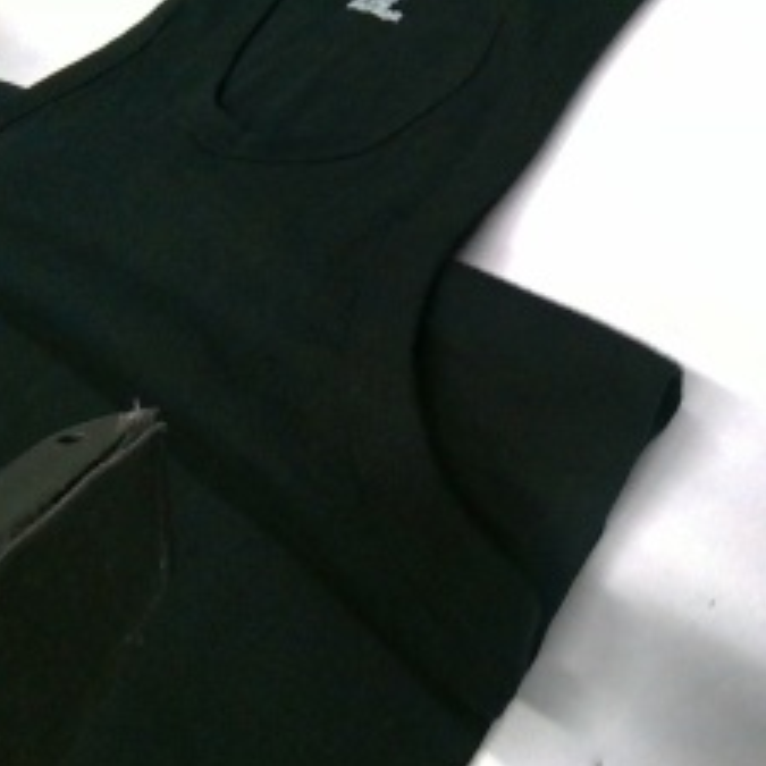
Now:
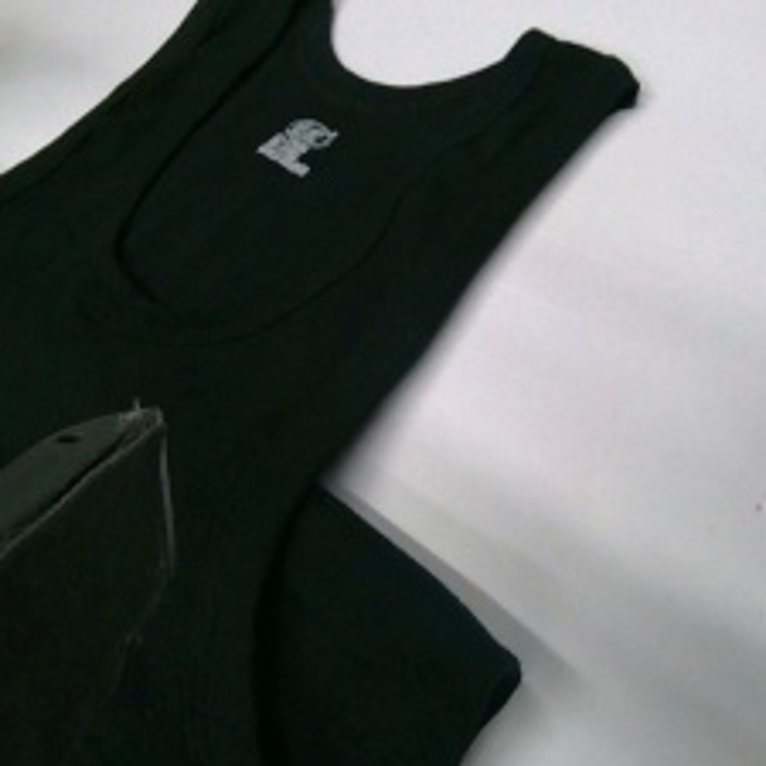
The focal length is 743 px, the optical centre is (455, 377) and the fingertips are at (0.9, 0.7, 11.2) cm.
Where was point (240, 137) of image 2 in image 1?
out of view
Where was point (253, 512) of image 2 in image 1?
[392, 286]
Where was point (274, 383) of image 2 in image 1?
[396, 182]
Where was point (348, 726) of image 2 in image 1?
[514, 449]
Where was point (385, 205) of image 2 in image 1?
[486, 31]
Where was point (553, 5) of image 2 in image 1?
out of view
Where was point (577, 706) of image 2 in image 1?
[739, 421]
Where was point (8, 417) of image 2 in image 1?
[134, 238]
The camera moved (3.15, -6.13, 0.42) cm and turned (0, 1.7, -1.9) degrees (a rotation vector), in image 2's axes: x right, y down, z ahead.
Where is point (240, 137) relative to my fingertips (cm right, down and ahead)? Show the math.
In image 1: out of view, so can't triangulate
Estimated depth ≈ 28.8 cm
Right of the camera = (x − centre x) × depth / focal length = (240 − 455) × 28.8 / 743 = -8.3 cm
Down from the camera = (y − centre y) × depth / focal length = (137 − 377) × 28.8 / 743 = -9.3 cm
Offset = (right, down, depth) − fingertips = (-8.3, -9.3, 28.8) − (0.9, 0.7, 11.2) = (-9.2, -10.0, 17.6) cm
Would the fingertips close on that exact spot? no
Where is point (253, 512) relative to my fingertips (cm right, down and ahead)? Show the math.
In image 1: (392, 286)
Lens distortion: small
With the camera's turn undone = (392, 286) rotated by (0, -1.7, 1.9) degrees = (373, 283)
Shift in y = 283 − 512 = -229 px
Pixels from centre = 283 − 377 = -94 px
Depth = (focal length × move down − pixels from centre × move ahead) / shift = (743 × (-6.13) − (-94) × 0.42) / (-229) = (-4554.59 − (-39.48)) / (-229) = -4515.11 / (-229) = 19.7 cm
Right of the camera = (x − centre x) × depth / focal length = (253 − 455) × 19.7 / 743 = -5.4 cm
Down from the camera = (y − centre y) × depth / focal length = (512 − 377) × 19.7 / 743 = 3.6 cm
Offset = (right, down, depth) − fingertips = (-5.4, 3.6, 19.7) − (0.9, 0.7, 11.2) = (-6.3, 2.9, 8.5) cm
Would the fingertips close on that exact spot? no
